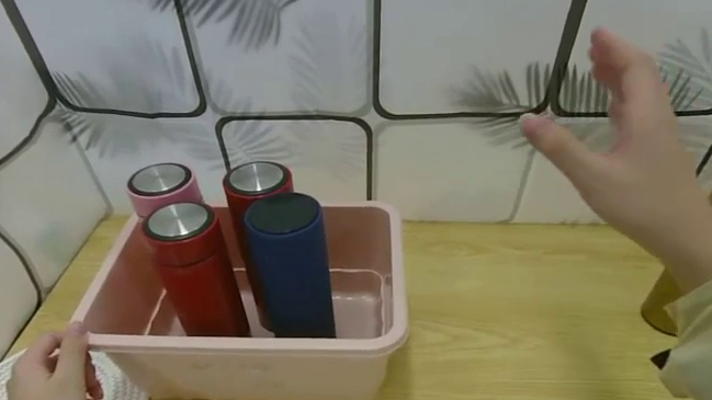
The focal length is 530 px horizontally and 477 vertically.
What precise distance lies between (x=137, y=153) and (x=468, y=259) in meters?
0.463

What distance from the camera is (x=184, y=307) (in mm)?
459

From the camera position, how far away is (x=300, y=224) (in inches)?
16.77

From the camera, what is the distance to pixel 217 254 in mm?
449

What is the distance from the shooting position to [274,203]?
440 mm

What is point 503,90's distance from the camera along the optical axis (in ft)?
1.999

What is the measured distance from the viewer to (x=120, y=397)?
505 mm

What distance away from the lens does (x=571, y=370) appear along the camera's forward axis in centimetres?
54.4

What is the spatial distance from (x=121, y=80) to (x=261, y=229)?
325mm

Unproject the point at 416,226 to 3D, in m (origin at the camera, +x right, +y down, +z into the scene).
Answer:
(0.086, 0.043, 0.758)

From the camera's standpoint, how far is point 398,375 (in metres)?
0.534

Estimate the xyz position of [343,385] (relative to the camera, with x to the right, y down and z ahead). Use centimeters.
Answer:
(-1.1, 18.4, 45.4)

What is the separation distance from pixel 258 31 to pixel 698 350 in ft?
1.623

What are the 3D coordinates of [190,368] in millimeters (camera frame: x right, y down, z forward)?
(-147, 165, 443)

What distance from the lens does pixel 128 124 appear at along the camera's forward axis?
66.4cm
